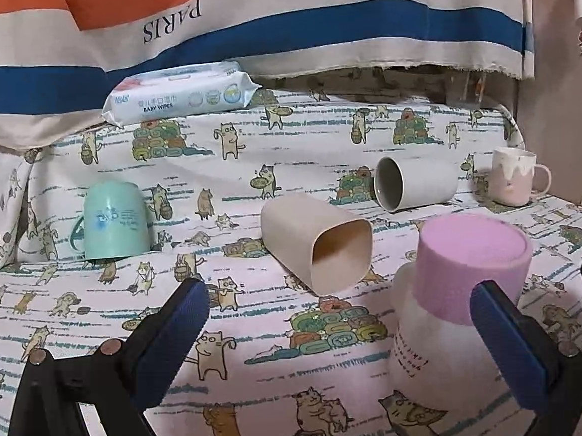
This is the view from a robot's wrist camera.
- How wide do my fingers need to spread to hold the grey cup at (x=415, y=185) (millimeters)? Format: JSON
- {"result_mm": 72}
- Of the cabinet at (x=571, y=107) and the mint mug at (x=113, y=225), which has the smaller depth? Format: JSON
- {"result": "mint mug"}
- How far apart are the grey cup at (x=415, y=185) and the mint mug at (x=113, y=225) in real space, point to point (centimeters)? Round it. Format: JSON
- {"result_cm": 39}
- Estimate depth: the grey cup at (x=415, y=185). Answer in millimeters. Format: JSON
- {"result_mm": 424}
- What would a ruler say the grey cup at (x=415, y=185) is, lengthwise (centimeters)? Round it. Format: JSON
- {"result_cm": 13}
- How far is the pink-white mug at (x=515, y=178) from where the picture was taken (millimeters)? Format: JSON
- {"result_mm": 457}
